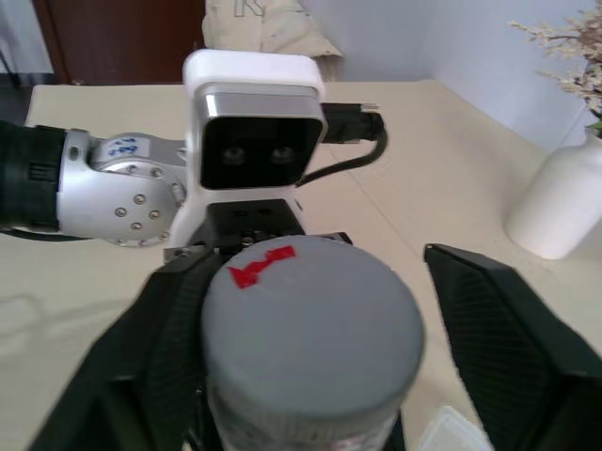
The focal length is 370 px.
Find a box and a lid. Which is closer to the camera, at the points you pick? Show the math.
Box: at (452, 434), depth ≈ 26.1 cm
Lid: at (310, 319), depth ≈ 7.4 cm
Compare the depths: 7.4 < 26.1
Closer to the camera: lid
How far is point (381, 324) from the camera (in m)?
0.07
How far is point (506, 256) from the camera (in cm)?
42.0
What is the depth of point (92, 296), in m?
0.31
